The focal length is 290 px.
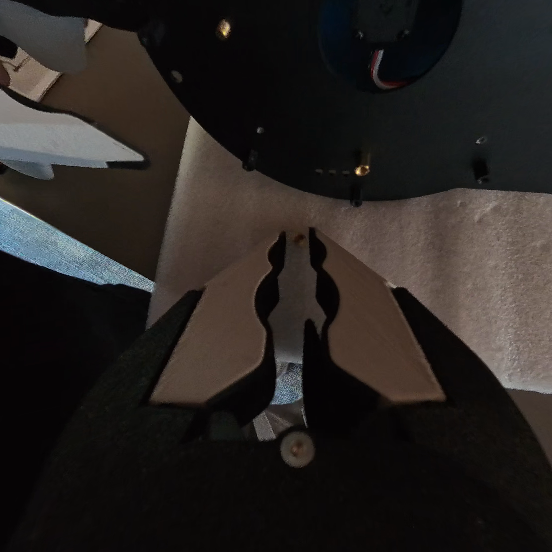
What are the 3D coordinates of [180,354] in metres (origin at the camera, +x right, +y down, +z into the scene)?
(-0.023, 0.019, 0.077)

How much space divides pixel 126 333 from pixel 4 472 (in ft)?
0.276

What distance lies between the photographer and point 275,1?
0.267 feet

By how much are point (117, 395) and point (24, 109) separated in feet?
0.365

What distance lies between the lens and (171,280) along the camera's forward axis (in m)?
0.169

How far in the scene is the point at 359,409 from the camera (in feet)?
0.225

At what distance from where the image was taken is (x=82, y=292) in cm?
23.7

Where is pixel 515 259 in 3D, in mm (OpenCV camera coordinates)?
(112, -7, 125)

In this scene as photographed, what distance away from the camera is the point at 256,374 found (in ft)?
0.233

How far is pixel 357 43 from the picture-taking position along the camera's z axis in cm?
9.2

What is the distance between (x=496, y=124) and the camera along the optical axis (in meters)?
0.099

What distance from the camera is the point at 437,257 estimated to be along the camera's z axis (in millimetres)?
135

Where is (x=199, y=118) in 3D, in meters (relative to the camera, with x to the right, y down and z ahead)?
(-0.031, -0.067, 0.124)

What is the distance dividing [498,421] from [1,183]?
306 millimetres

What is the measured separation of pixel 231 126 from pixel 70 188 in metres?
0.143

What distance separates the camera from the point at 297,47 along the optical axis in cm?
9.1

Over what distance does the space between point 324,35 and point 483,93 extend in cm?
5.7
